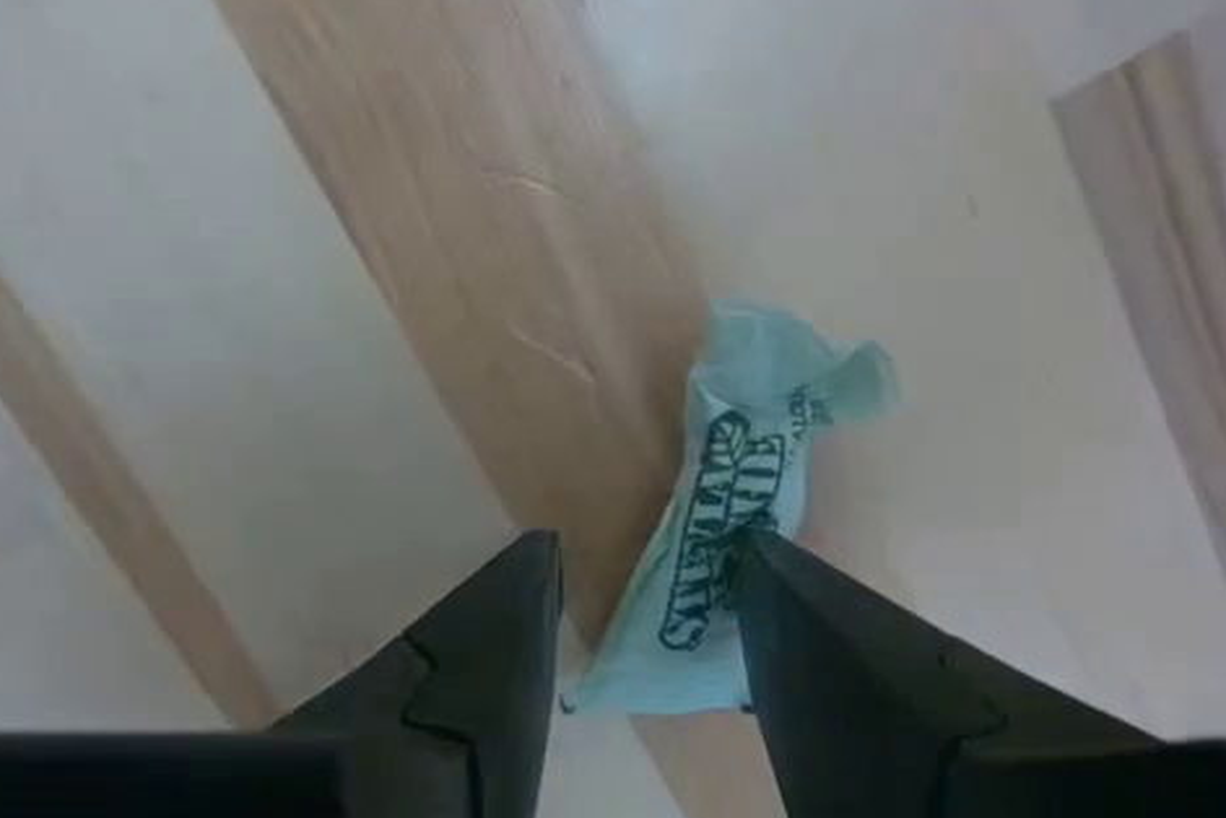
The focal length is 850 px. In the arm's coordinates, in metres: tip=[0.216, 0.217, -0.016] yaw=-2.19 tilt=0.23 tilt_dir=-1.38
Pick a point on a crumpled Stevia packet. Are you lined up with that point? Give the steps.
Crumpled Stevia packet: pixel (733, 507)
Spot straight below the gripper: (648, 563)
Gap right in the image: about 0.010 m
Gap up in the image: about 0.008 m
Image right, in the arm's axes = (cos(yaw), sin(yaw)) = (cos(-2.19), sin(-2.19)) = (-0.580, -0.814)
Image up, in the arm's axes = (-sin(yaw), cos(yaw)) = (0.814, -0.580)
Move = gap right * image right + gap up * image up = 0.010 * (-0.580, -0.814) + 0.008 * (0.814, -0.580) = (0.001, -0.013) m
Target = tip + move = (0.216, 0.217) + (0.001, -0.013) = (0.217, 0.204) m
Length of the move = sqrt(0.001^2 + (-0.013)^2) = 0.013 m
Lined up (within 0.02 m)? 0.013 < 0.02, so yes
